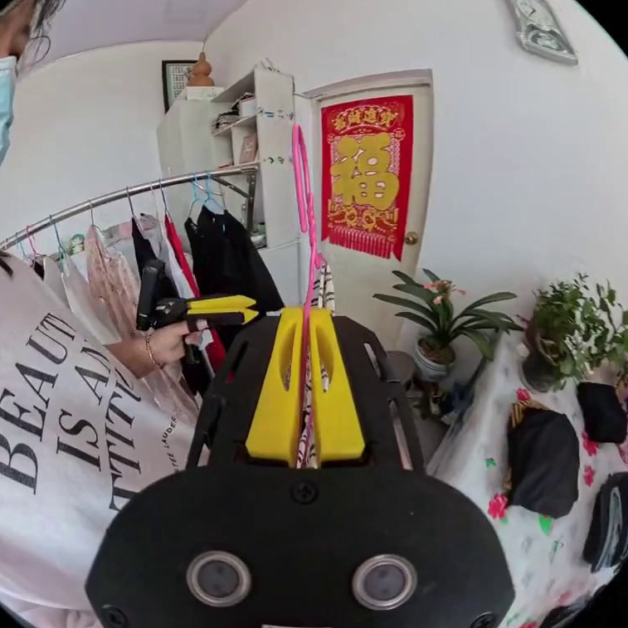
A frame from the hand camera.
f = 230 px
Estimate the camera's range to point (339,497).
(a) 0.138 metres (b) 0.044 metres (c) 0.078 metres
b
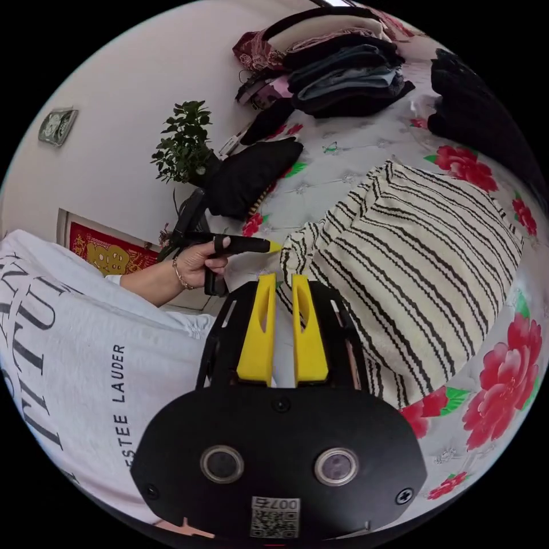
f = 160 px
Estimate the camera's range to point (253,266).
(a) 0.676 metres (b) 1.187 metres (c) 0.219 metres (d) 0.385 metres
d
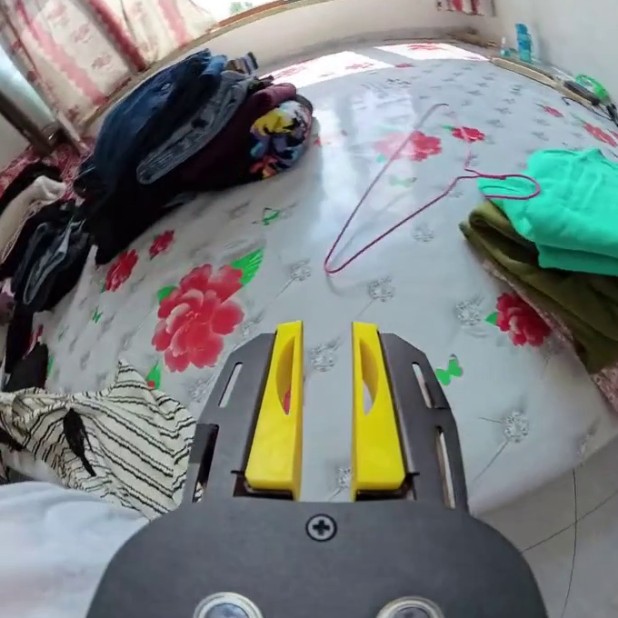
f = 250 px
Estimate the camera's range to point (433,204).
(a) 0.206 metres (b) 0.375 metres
b
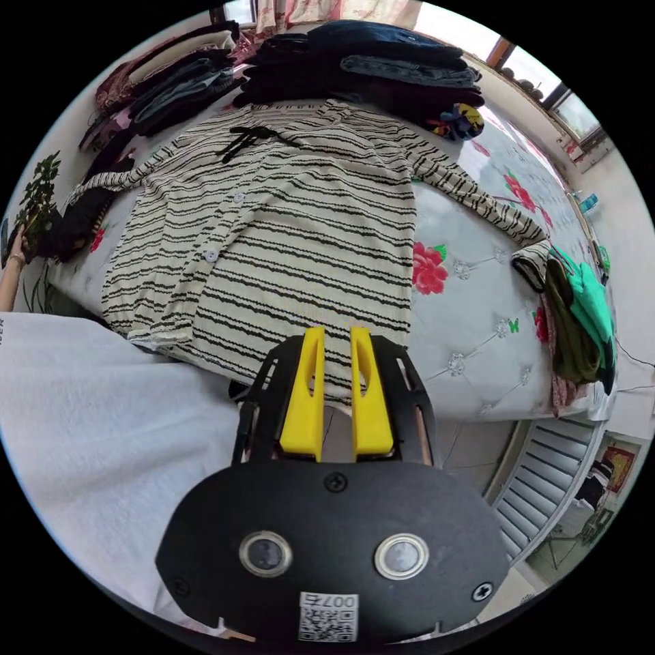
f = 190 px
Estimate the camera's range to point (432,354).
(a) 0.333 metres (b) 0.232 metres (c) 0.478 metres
b
